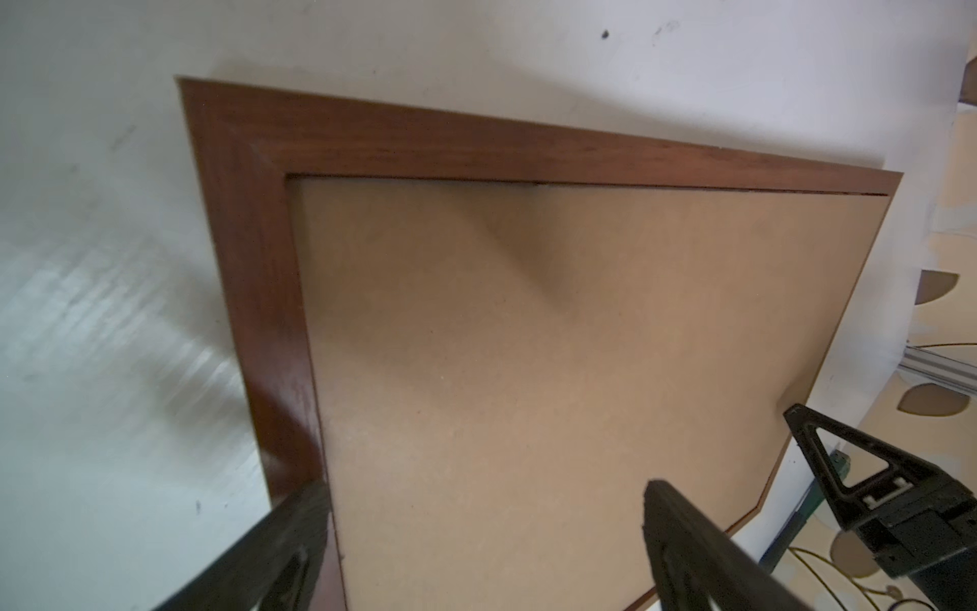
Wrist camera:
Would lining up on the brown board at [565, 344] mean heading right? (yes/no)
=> yes
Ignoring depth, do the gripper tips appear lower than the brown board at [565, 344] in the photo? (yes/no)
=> yes
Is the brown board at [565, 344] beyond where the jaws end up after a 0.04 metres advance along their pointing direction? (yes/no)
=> yes
